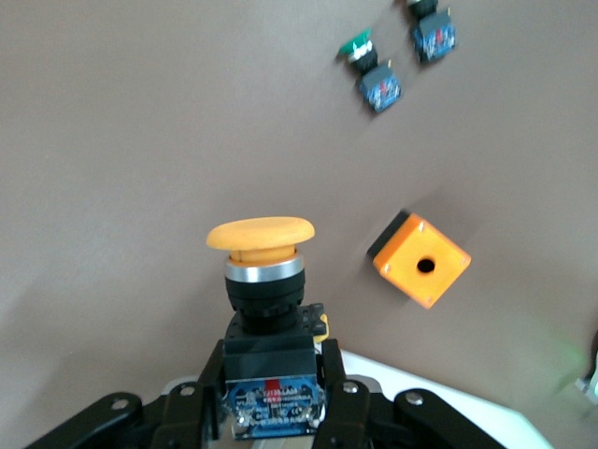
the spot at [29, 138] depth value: 39.5 centimetres
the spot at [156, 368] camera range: 48.1 centimetres
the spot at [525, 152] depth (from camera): 43.9 centimetres
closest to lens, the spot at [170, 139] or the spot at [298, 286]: the spot at [298, 286]
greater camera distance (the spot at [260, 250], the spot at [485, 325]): the spot at [485, 325]
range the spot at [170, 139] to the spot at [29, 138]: 15.3 centimetres
